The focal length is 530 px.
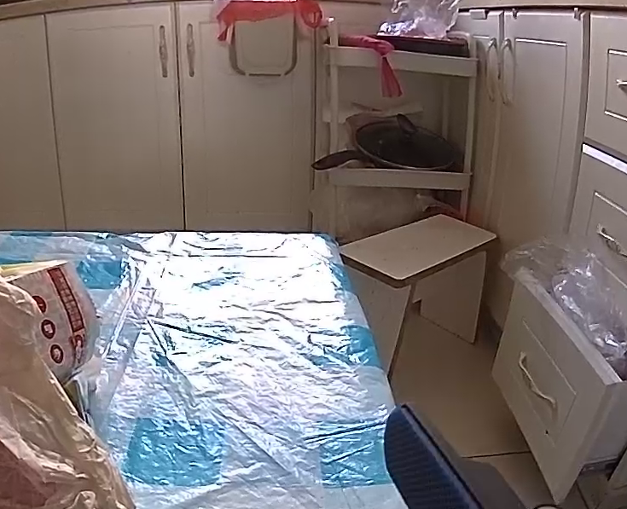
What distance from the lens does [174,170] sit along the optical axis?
1419 mm

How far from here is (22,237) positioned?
538 mm

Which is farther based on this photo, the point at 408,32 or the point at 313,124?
the point at 313,124

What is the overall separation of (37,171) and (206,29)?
2.119 ft

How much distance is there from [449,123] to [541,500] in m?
0.955

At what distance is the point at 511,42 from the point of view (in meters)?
0.996

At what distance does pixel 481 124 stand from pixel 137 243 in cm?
93.0

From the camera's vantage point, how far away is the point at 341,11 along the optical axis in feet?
4.176

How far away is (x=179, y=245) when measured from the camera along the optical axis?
1.763 feet

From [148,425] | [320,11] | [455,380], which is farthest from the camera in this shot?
[320,11]

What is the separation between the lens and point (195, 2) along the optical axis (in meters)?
1.245

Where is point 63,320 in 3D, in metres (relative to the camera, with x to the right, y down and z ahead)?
(-0.138, 0.037, 0.268)

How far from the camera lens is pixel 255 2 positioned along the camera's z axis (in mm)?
1145

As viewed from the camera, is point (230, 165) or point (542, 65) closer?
point (542, 65)

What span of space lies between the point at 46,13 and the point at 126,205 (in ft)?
2.011

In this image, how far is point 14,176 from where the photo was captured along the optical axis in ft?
4.479

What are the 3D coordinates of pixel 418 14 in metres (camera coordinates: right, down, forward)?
(0.272, -0.545, 1.123)

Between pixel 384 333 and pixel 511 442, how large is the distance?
328 mm

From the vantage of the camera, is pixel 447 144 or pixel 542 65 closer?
pixel 542 65

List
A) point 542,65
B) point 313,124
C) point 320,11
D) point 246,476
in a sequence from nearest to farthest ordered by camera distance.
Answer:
1. point 246,476
2. point 542,65
3. point 320,11
4. point 313,124

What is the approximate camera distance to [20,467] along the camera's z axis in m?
0.183

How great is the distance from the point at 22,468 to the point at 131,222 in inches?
53.68

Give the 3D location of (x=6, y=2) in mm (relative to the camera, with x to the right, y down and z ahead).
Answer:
(-823, -743, 1183)
